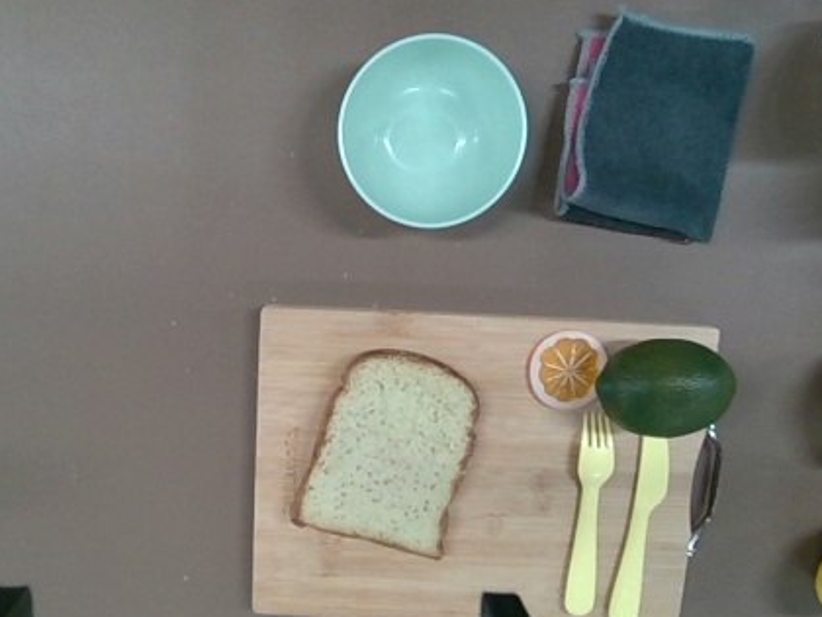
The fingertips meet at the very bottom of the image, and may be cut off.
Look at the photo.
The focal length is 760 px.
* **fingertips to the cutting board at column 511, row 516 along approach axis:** 39 cm
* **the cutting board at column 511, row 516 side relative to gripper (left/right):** Right
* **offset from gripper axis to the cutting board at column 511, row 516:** Right 16 cm; down 12 cm
